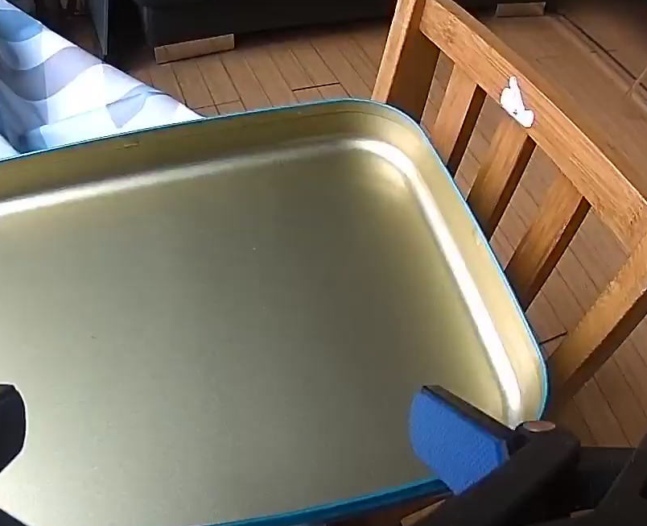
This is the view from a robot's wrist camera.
Is the surface at x=20, y=57 nearer the camera than the surface at x=297, y=224 is? Answer: nope
For this image, is the camera closer to the surface at x=94, y=51 or not, when compared with the surface at x=74, y=279? Answer: nope
distance camera the surface at x=153, y=355
(Unit: centimeters) Round it. Answer: approx. 25 cm
What's the camera depth reading for the surface at x=374, y=329? (Unit: centimeters) Round it. Answer: approx. 27 cm
What's the spatial distance between the surface at x=74, y=279 and the surface at x=153, y=355? (Unit: centimeters) Round it. Answer: approx. 6 cm
What's the camera's distance to the surface at x=611, y=175? (Unit: centimeters) Round it. Answer: approx. 25 cm
Report the point-to-point distance between the surface at x=94, y=51 and the surface at x=20, y=57. (Unit: centimeters) Round it. Answer: approx. 61 cm
